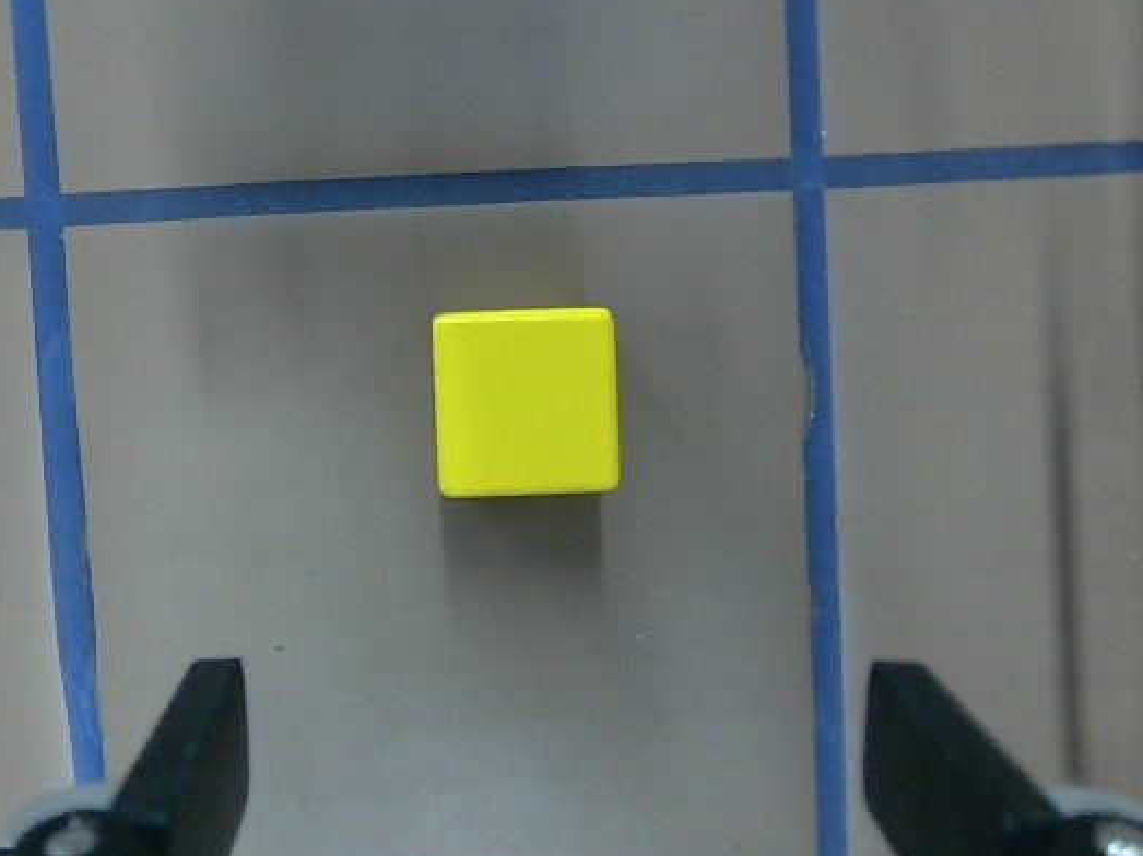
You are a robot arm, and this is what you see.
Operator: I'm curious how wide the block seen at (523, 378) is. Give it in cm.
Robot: 5.0
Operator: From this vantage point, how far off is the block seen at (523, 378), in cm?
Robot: 28.0
